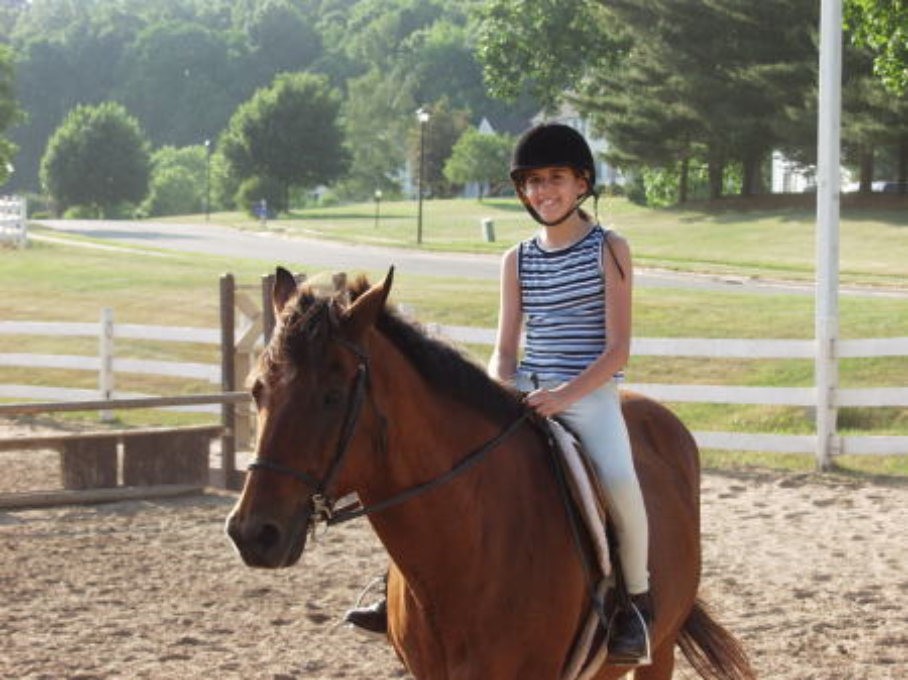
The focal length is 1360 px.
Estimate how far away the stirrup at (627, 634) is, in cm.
456.6
